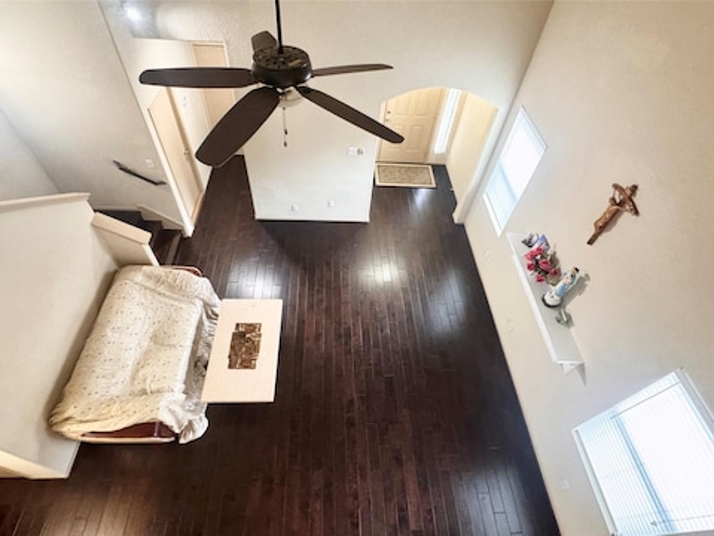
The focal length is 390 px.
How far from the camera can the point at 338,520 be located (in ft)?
10.4

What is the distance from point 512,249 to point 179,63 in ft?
14.6

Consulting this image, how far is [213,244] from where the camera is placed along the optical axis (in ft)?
16.6

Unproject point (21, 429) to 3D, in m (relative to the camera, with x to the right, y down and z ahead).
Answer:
(-2.35, 1.13, 2.68)

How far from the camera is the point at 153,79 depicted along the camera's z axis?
176 centimetres

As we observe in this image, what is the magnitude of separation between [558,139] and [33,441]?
4.79 meters

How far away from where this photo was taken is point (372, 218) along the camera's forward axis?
5605mm

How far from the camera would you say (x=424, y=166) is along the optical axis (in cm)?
658

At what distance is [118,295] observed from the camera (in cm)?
360

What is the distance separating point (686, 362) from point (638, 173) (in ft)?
3.90

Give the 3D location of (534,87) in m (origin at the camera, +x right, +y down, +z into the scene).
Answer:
(1.72, -1.75, 3.81)

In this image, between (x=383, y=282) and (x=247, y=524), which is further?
(x=383, y=282)

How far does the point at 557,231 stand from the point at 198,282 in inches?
135

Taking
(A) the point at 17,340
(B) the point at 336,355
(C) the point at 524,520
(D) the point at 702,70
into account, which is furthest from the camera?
(B) the point at 336,355

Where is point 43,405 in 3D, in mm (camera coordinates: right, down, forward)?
(-2396, 1054, 2923)

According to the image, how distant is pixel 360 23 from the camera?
3.56m

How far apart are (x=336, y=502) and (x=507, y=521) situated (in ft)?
4.70

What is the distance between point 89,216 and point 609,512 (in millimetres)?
4742

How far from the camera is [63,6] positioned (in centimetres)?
307

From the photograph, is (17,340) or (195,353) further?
(195,353)

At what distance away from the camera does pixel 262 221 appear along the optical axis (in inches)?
214

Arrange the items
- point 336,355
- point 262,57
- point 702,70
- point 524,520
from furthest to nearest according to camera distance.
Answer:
point 336,355, point 524,520, point 702,70, point 262,57

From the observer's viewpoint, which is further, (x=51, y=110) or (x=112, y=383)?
(x=51, y=110)
